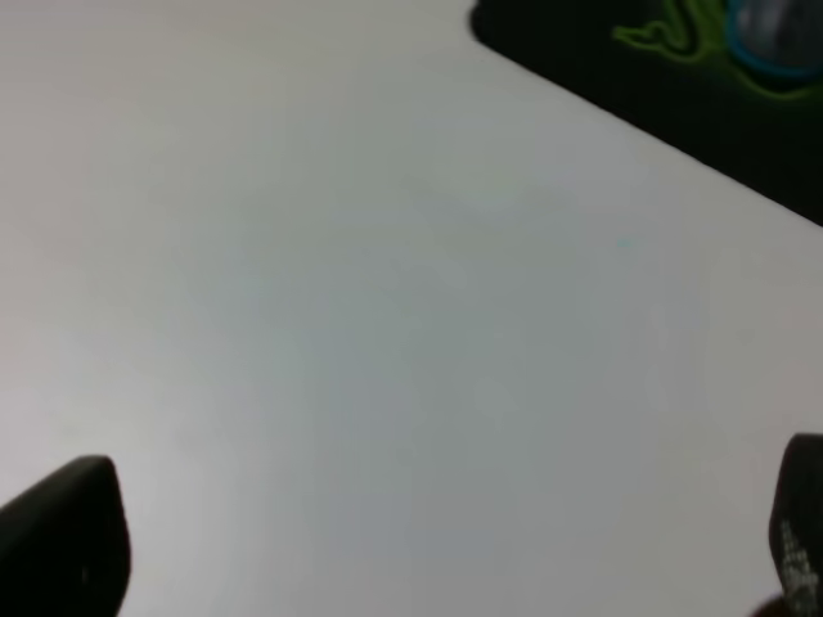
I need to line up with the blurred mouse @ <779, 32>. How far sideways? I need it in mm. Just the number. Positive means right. 192
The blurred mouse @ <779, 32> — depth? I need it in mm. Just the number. 421
